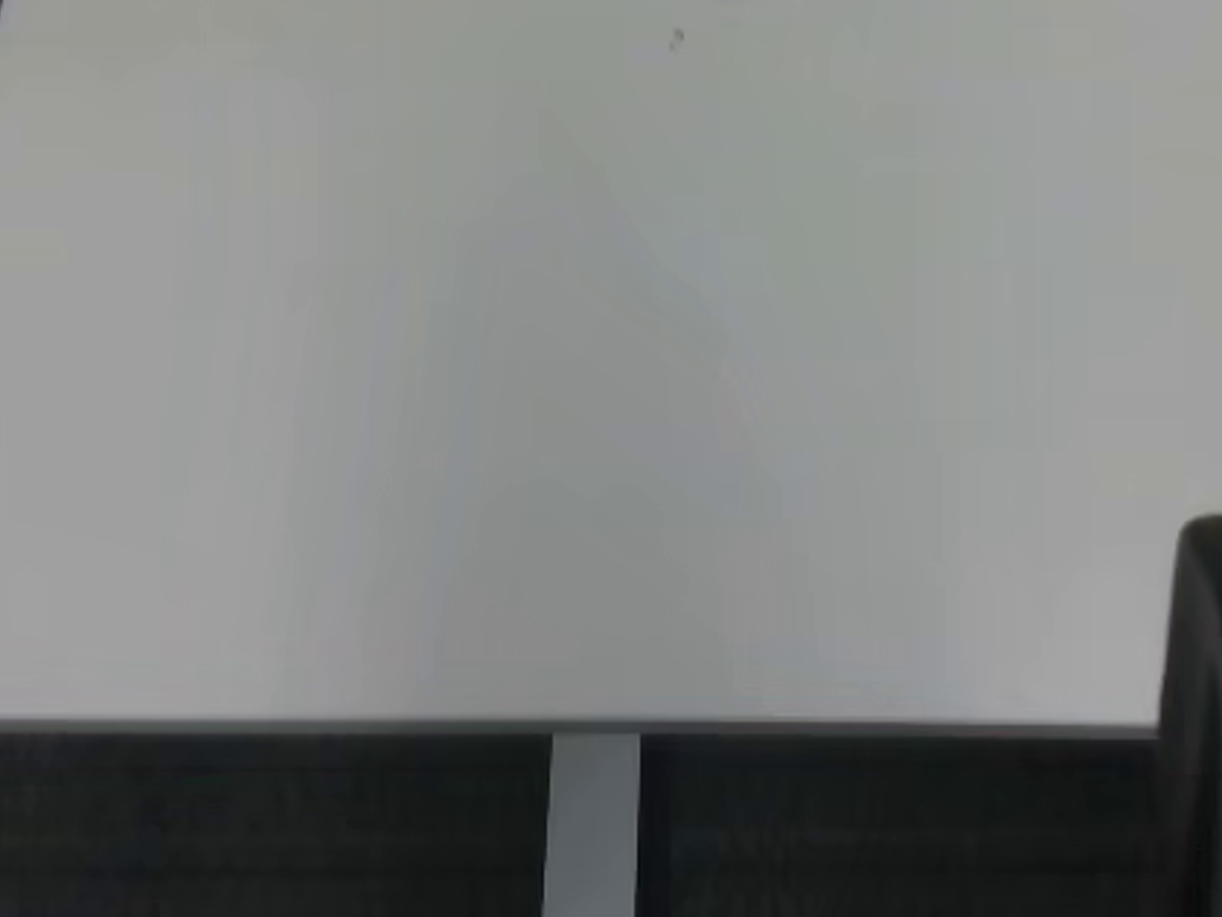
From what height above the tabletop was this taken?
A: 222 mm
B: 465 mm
B: 465 mm
